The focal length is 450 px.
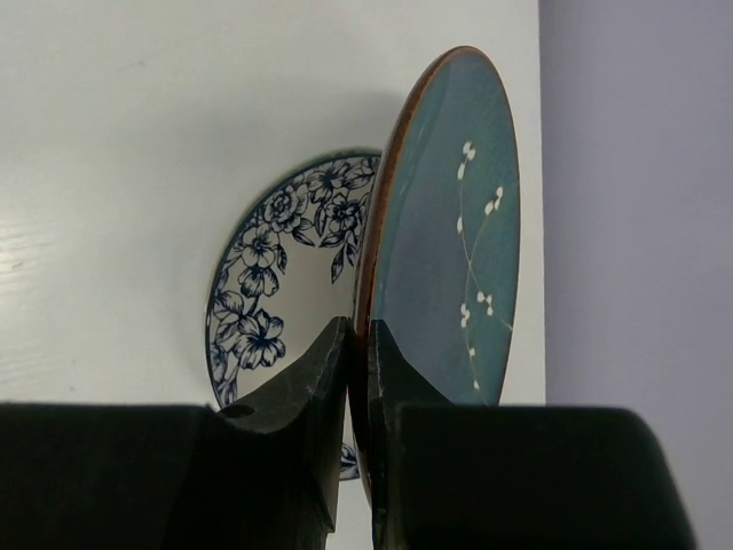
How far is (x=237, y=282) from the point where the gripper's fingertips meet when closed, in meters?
0.139

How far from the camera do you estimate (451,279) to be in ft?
0.598

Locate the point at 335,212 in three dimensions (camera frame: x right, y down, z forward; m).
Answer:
(-0.028, -0.039, 0.300)

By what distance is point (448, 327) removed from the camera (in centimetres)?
18.4

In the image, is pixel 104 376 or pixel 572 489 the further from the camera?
pixel 104 376

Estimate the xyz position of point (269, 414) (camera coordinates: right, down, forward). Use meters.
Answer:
(-0.017, 0.023, 0.072)

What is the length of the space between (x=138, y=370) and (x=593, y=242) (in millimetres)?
424

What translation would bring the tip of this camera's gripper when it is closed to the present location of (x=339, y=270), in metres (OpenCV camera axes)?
(-0.019, -0.020, 0.158)

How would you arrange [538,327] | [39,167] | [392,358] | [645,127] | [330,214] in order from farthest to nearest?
[538,327], [645,127], [330,214], [39,167], [392,358]

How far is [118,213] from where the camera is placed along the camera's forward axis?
0.808ft

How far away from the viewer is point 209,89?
0.873 ft

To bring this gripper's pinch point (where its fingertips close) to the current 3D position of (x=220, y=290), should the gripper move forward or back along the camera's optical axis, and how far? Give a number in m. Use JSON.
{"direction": "forward", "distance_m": 0.108}

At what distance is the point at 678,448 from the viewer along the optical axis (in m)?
0.426

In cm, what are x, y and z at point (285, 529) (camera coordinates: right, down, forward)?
(-1.2, 3.5, 6.0)

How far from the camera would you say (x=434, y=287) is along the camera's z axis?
6.74 inches

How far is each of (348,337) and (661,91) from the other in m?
0.404

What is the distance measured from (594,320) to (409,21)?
1.136ft

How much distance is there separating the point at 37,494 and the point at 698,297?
470 mm

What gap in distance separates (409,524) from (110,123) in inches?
10.77

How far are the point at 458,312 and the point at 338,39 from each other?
0.223 metres

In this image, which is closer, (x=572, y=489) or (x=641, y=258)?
(x=572, y=489)

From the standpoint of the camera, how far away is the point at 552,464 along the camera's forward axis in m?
0.031

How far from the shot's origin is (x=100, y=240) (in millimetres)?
243

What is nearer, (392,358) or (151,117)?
(392,358)

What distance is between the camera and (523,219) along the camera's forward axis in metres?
0.437

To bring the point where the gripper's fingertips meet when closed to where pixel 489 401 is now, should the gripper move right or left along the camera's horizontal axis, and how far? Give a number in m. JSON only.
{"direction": "right", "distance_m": 0.062}

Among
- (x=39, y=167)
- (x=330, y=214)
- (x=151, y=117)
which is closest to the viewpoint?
(x=39, y=167)
